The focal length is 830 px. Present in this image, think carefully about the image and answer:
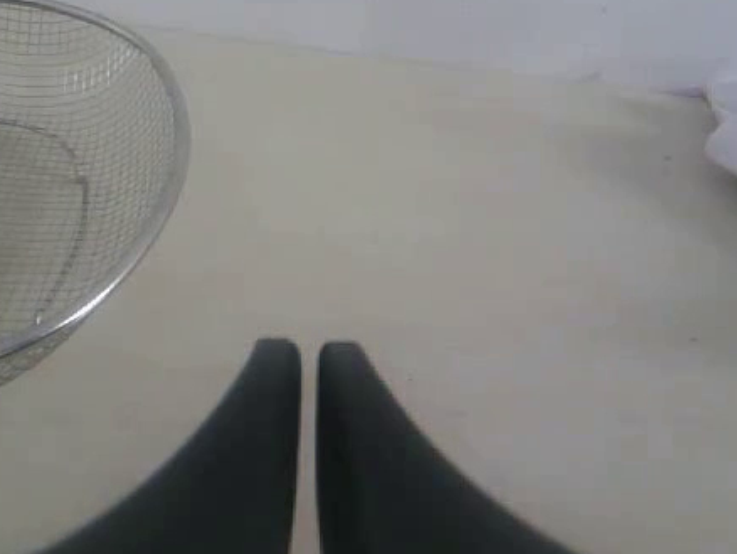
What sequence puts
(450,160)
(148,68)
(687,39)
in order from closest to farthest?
(148,68), (450,160), (687,39)

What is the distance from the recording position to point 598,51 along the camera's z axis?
703 mm

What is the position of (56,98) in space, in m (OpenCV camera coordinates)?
(-0.193, -0.110, 0.496)

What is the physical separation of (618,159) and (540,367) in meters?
0.26

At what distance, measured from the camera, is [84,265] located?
0.41 meters

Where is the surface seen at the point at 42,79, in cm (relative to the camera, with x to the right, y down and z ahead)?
(-20.2, -12.2, 49.7)

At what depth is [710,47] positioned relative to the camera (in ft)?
2.33

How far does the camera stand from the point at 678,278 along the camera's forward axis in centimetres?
51.0

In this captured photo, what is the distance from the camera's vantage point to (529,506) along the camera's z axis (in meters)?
0.35

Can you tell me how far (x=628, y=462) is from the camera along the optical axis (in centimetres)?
38.6

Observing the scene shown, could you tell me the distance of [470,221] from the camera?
1.683 ft

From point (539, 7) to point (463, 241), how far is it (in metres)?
0.27

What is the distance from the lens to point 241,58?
63.1 centimetres

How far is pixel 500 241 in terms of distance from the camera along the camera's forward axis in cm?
50.2

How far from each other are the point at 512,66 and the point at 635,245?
0.792 ft

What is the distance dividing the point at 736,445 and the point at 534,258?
0.471ft

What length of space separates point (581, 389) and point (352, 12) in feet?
1.22

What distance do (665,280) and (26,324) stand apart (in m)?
0.36

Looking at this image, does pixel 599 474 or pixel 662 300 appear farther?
pixel 662 300

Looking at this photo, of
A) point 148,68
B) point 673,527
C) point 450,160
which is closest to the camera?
point 673,527

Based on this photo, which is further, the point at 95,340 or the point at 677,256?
the point at 677,256

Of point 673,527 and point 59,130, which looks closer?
point 673,527

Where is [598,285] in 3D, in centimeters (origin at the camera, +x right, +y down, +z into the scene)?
(13.1, 0.4, 48.7)
